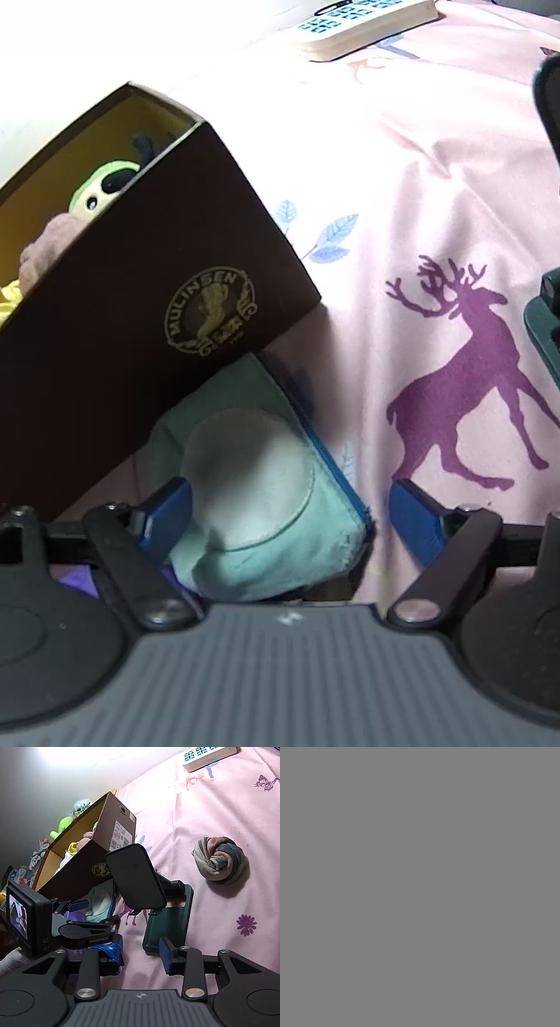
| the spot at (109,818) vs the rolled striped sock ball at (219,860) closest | rolled striped sock ball at (219,860) |
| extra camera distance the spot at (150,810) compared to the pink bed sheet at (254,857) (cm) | 24.8 |
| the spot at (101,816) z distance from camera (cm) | 36.7 |
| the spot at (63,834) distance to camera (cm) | 55.5 |
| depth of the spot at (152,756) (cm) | 58.2 |
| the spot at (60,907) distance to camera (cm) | 31.4 |
